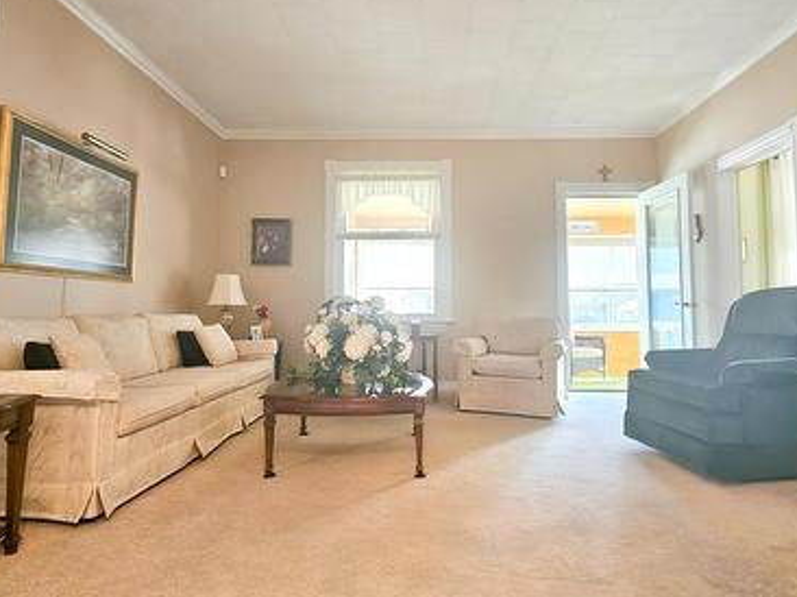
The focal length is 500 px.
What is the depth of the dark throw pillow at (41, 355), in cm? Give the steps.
Edges: (22, 355), (57, 355)
Actual span: about 17.4 cm
Span in the image = 57 - 22 = 35 px
Depth = focal length * actual span / span in the image = 500 * 17.4 / 35 = 248.6 cm
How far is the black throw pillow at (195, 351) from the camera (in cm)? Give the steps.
Edges: (192, 330), (192, 367)
Actual span: about 29.9 cm
Span in the image = 367 - 330 = 37 px
Depth = focal length * actual span / span in the image = 500 * 29.9 / 37 = 404.1 cm
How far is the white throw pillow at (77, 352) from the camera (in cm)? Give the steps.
Edges: (51, 337), (112, 371)
Actual span: about 35.9 cm
Span in the image = sqrt((112 - 51)^2 + (371 - 337)^2) = 70 px
Depth = focal length * actual span / span in the image = 500 * 35.9 / 70 = 256.4 cm
